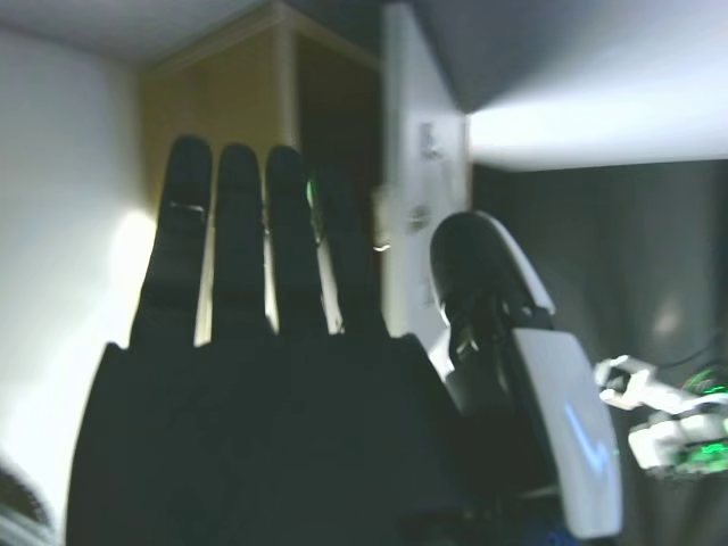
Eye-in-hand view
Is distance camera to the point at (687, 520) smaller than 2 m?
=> yep
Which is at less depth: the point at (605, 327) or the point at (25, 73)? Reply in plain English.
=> In this photo, of the point at (605, 327) and the point at (25, 73), the one closer to the camera is the point at (25, 73).
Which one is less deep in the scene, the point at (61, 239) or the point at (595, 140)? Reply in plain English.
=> From the camera's viewpoint, the closer of the point at (61, 239) and the point at (595, 140) is the point at (61, 239).
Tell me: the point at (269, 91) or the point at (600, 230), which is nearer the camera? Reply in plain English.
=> Looking at the point at (269, 91) and the point at (600, 230), the camera sits closer to the point at (269, 91).
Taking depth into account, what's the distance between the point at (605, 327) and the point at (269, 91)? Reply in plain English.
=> The distance of the point at (605, 327) from the point at (269, 91) is about 0.88 m.
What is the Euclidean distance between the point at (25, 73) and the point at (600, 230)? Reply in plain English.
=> The direct distance between the point at (25, 73) and the point at (600, 230) works out to 0.95 m.
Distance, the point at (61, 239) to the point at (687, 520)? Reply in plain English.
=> Between the point at (61, 239) and the point at (687, 520), the distance is 1.19 m.
